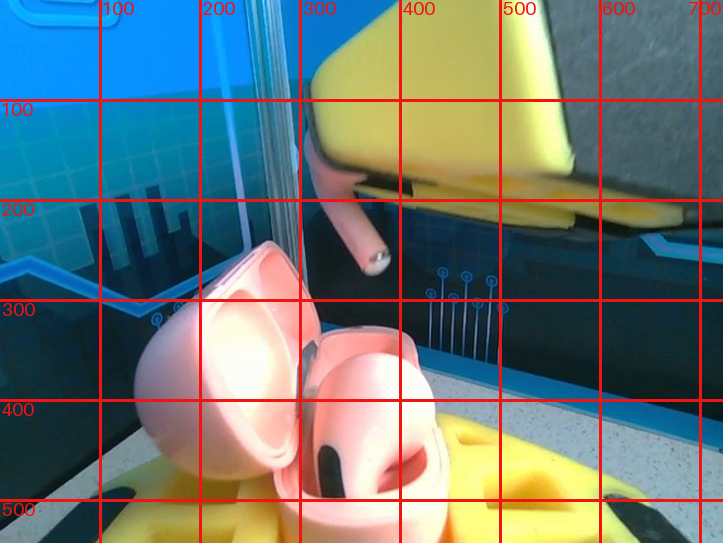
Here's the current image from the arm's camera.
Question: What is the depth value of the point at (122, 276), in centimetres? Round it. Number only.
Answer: 60

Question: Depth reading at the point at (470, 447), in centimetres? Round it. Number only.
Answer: 7

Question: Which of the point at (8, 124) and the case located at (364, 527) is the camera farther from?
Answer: point at (8, 124)

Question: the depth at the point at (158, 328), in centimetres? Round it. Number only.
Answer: 65

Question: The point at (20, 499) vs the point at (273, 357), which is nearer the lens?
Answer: point at (273, 357)

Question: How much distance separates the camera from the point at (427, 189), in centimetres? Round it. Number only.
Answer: 10

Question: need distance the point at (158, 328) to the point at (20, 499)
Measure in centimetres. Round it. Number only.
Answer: 23

